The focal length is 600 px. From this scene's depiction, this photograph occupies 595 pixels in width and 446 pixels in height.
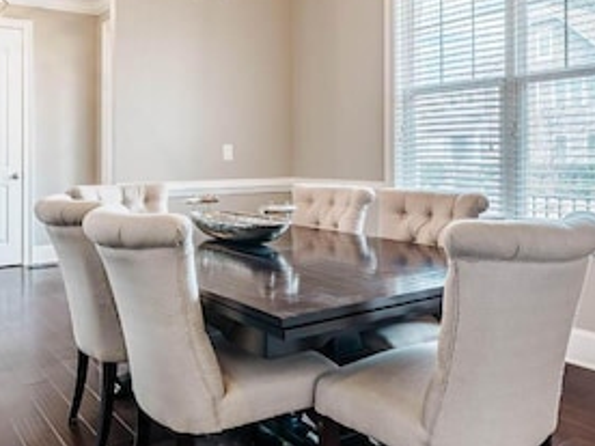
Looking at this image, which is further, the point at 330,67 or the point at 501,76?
the point at 330,67

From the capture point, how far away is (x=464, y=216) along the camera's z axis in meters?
2.54

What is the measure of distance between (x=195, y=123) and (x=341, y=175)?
1.19 meters

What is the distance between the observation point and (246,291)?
1799 mm

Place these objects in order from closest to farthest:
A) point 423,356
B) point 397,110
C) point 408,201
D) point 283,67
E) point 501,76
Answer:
point 423,356, point 408,201, point 501,76, point 397,110, point 283,67

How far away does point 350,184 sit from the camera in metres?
4.46

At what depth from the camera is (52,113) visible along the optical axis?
5.97 metres

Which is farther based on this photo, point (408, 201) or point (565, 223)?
point (408, 201)

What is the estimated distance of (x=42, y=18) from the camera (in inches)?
227

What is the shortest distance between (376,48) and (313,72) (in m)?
0.72

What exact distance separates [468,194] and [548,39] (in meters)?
1.24

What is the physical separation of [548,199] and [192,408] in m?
2.36

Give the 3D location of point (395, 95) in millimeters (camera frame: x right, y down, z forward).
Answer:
(683, -894, 4061)

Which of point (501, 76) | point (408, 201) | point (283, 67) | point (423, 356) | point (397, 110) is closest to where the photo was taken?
point (423, 356)

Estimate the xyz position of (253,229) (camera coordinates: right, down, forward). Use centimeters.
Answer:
(-17, 1, 242)

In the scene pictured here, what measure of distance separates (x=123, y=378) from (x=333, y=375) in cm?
145

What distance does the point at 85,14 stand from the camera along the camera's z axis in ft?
19.7

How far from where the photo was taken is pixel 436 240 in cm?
261

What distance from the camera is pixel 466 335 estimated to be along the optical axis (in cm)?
141

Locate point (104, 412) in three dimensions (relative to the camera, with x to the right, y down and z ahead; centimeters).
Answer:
(-71, 68, 231)

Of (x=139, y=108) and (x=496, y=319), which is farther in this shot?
(x=139, y=108)

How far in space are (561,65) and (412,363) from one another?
2.11 meters

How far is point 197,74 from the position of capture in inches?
176
